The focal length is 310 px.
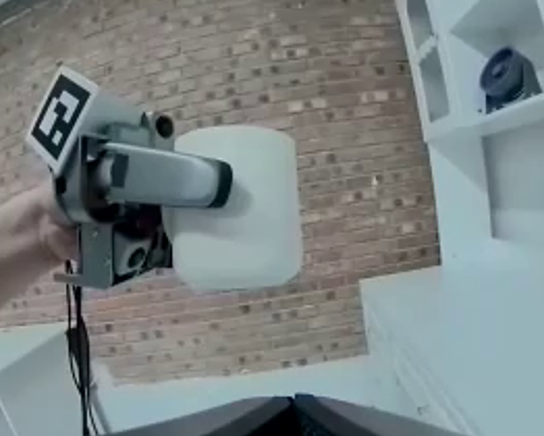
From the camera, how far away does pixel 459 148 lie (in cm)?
114.1

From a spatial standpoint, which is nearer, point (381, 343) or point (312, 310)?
point (381, 343)

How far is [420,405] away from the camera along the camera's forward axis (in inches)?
22.48

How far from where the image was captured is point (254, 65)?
51.95 inches

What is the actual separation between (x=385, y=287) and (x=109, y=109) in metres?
1.068

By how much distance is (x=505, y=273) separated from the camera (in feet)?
2.963

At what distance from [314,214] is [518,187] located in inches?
32.64

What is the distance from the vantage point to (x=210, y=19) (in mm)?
1319

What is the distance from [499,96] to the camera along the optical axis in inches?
29.26

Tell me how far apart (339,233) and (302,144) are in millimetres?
417

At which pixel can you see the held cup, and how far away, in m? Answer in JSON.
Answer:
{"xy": [239, 212], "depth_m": 0.173}

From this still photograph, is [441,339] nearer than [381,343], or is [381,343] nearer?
[441,339]

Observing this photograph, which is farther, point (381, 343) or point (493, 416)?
point (381, 343)

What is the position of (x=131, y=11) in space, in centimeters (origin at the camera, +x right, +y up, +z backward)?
(-68.5, 100.4, -133.8)

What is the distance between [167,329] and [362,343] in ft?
3.032

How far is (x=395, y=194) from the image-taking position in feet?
4.305

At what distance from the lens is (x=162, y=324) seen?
1.391 m

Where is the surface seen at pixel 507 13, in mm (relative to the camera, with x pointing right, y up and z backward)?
(672, 621, -696)
